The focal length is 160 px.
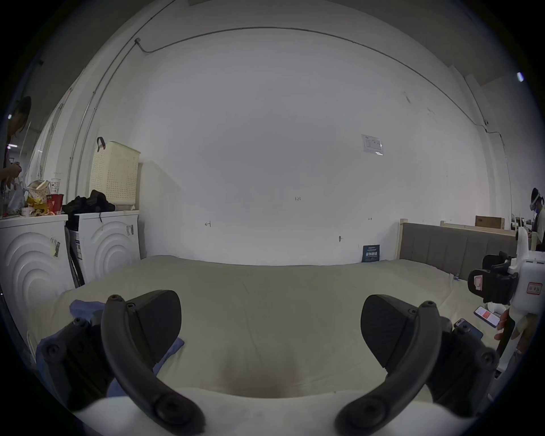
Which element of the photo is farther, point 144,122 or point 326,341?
point 144,122

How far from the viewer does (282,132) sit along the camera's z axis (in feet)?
3.541

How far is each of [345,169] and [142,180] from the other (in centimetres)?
168.1

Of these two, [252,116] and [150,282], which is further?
[252,116]

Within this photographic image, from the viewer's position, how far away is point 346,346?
1.054 feet

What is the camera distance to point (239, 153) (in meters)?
1.081

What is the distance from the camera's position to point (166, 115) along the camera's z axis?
1038 mm

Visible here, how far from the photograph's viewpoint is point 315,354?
1.014ft

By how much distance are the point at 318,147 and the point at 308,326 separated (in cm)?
111.8

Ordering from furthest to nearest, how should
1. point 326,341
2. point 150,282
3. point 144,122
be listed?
point 144,122 > point 150,282 > point 326,341

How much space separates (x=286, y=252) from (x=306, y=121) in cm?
99.8

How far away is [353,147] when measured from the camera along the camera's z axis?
1.094 meters

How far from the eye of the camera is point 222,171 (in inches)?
42.69

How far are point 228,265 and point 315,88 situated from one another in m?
1.592

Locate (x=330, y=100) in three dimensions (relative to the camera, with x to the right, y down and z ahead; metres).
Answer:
(0.486, -1.001, 1.065)

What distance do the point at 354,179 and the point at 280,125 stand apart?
0.693m

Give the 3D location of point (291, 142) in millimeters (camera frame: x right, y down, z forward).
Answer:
(140, -552, 1085)

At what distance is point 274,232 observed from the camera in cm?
111.1

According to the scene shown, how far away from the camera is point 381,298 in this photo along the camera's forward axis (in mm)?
65

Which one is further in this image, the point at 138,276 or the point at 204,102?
the point at 204,102

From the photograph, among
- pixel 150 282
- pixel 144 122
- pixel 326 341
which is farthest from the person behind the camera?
pixel 144 122

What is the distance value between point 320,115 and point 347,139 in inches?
11.52

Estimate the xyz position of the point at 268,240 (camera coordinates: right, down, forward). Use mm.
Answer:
(-32, 152, 1112)
